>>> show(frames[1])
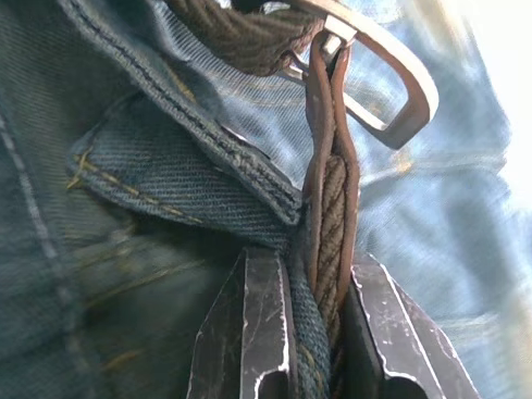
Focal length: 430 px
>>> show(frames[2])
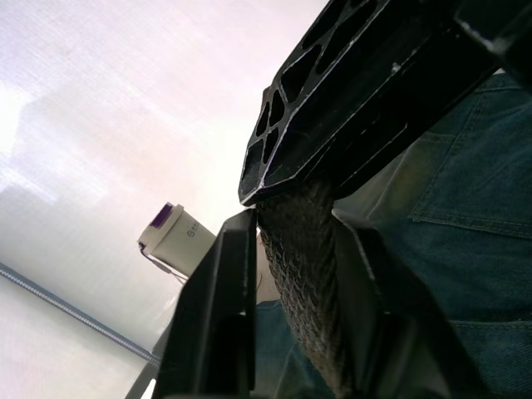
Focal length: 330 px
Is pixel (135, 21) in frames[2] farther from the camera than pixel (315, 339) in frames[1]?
Yes
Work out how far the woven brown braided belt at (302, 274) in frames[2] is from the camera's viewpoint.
Roughly 8.6 centimeters
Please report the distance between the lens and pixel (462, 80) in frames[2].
Roughly 6.0 centimeters
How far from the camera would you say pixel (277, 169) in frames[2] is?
Roughly 8.5 centimeters
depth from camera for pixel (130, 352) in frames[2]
Roughly 68.3 centimeters
